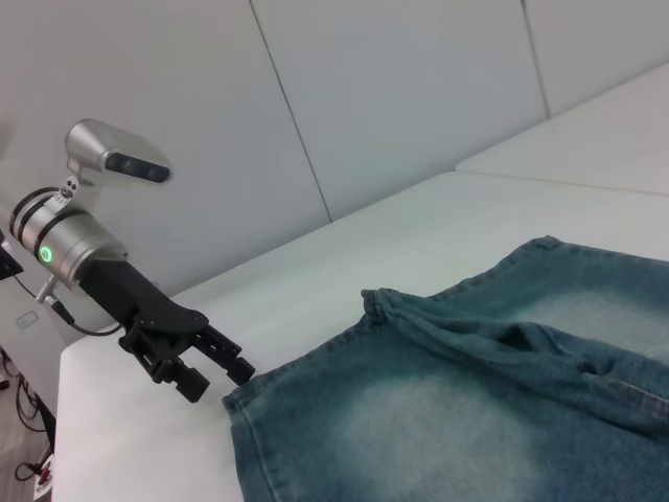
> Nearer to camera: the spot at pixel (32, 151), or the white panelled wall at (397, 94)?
spot at pixel (32, 151)
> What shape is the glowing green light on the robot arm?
A ring
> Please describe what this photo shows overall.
A robot arm with a black two-fingered gripper reaches in from the left over a white table. Blue-green denim fabric lies on the table with a raised fold in it. Pale wall panels stand behind the table.
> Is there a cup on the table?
No, there is no cup on the table.
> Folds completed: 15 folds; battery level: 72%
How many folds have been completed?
15 folds
